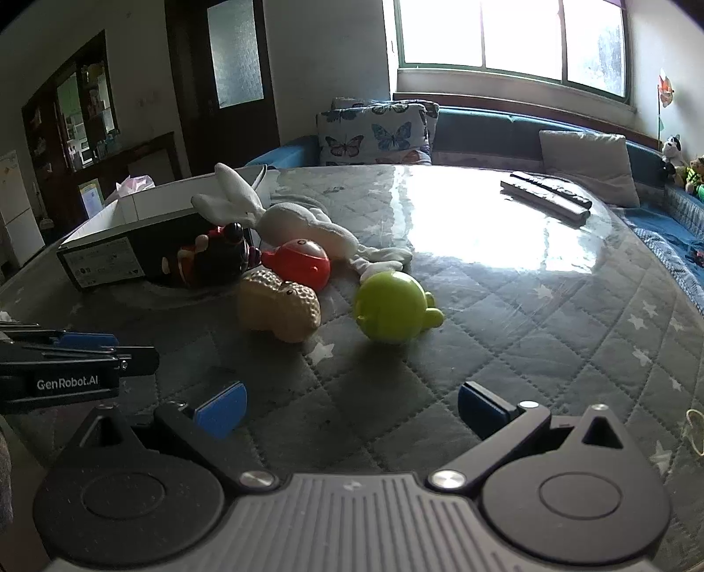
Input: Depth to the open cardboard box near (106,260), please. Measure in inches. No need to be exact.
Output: 12 in
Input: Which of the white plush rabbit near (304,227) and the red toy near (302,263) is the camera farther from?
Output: the white plush rabbit
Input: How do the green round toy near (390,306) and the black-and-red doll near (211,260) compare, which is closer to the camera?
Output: the green round toy
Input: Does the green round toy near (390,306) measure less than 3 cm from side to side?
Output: no
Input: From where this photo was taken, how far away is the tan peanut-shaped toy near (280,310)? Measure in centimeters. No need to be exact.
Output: 22 cm
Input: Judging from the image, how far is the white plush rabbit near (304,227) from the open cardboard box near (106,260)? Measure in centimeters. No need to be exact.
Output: 25 cm
